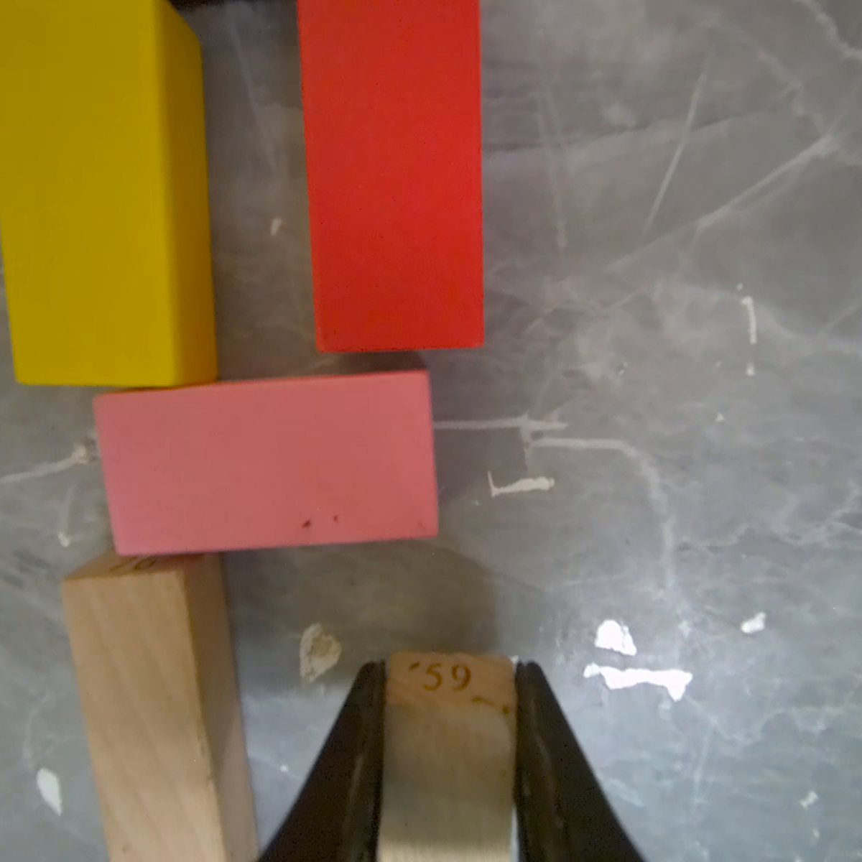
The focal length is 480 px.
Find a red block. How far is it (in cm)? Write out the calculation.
Pixel: (391, 170)
Endpoints: (306, 176), (481, 173)
Size in the image = √((481 − 306)² + (176 − 173)²) = 175 px
Actual size ≈ 2.9 cm
Distance = focal length × actual size / size in the image = 480 × 2.9 / 175 = 8.0 cm
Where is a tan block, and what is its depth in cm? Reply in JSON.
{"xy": [449, 763], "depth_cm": 7.7}
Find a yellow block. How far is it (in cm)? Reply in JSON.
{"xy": [97, 195], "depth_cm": 8.1}
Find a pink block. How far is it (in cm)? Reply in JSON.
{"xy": [266, 461], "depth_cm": 8.7}
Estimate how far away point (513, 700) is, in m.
0.080
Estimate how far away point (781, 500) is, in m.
0.102
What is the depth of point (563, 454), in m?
0.101
